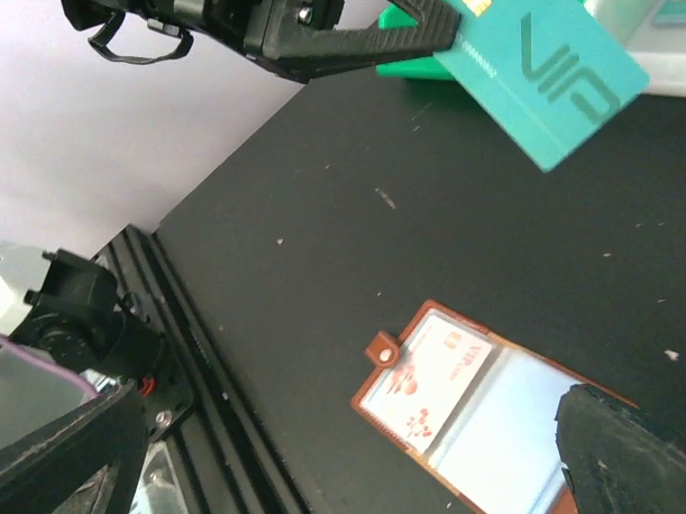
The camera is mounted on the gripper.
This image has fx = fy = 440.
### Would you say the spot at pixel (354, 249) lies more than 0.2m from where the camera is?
Yes

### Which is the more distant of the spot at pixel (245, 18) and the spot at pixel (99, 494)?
The spot at pixel (245, 18)

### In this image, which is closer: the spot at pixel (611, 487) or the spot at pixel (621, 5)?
The spot at pixel (611, 487)

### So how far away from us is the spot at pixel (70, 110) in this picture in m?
0.592m

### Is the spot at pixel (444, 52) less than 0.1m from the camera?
No

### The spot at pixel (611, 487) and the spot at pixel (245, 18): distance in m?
0.207m

